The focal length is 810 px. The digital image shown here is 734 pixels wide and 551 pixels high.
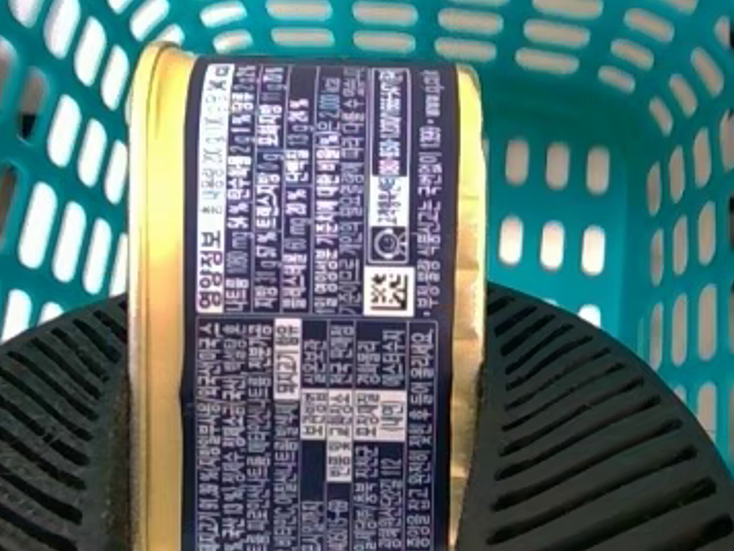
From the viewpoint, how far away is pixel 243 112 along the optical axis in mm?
109

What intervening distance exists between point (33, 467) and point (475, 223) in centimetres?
6.3

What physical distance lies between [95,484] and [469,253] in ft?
0.181

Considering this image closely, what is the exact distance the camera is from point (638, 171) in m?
0.347

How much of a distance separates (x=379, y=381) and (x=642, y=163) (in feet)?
0.886

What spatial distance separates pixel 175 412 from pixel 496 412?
0.140ft

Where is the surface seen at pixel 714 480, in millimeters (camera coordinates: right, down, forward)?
(38, 23, 88)

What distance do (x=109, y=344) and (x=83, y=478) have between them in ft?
0.094

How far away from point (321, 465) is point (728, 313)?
0.199 m

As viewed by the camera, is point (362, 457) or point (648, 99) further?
point (648, 99)

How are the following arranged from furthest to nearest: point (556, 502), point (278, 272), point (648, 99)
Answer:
1. point (648, 99)
2. point (278, 272)
3. point (556, 502)

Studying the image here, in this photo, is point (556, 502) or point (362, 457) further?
point (362, 457)

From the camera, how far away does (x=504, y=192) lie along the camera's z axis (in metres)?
0.356

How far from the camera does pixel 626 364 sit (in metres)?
0.110

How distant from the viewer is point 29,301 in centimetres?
23.8

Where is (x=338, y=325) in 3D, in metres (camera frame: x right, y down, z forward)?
(-0.004, 0.007, 0.108)

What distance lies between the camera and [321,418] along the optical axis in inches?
4.25

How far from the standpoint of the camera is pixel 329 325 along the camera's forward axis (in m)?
0.108

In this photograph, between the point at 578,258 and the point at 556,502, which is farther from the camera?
the point at 578,258

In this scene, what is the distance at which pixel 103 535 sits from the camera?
8.0 centimetres

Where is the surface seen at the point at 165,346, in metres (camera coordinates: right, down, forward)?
(-0.027, 0.010, 0.108)

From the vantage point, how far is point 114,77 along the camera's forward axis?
28.0 centimetres

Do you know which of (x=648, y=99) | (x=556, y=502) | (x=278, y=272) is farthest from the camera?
(x=648, y=99)
